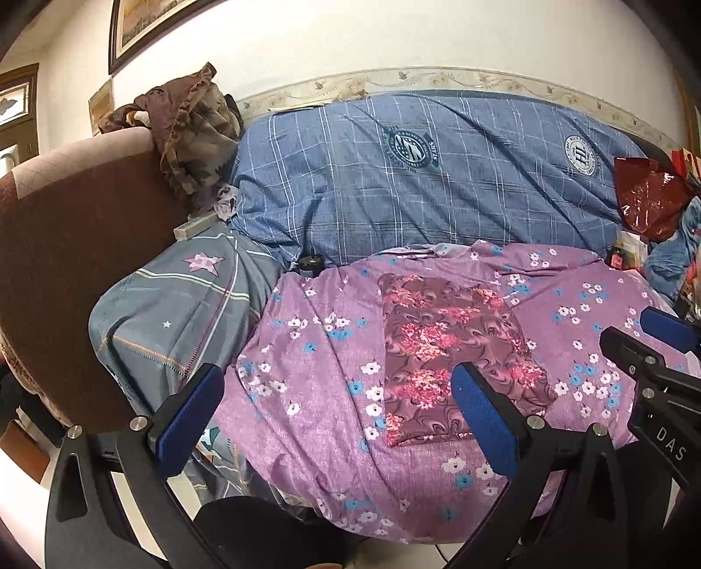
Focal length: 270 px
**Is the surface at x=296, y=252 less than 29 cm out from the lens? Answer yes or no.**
no

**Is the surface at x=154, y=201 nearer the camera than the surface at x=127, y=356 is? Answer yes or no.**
no

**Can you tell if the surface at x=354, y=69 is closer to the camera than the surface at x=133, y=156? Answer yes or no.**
no

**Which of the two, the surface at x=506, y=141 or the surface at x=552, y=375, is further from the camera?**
the surface at x=506, y=141

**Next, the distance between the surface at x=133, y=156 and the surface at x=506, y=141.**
about 94.7 cm

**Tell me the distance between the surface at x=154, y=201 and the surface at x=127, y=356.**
about 43.2 cm

